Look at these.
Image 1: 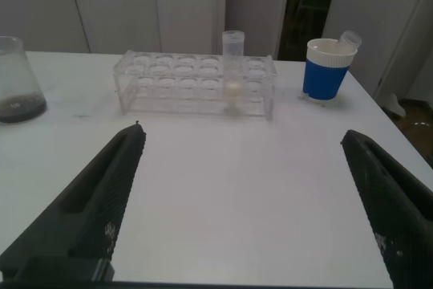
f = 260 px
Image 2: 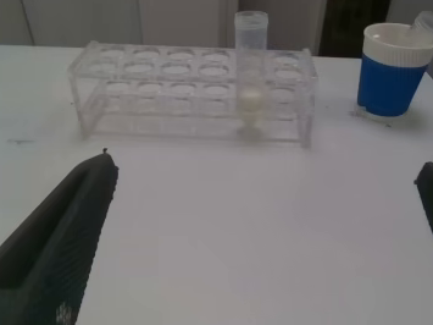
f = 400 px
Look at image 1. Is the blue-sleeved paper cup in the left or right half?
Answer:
Right.
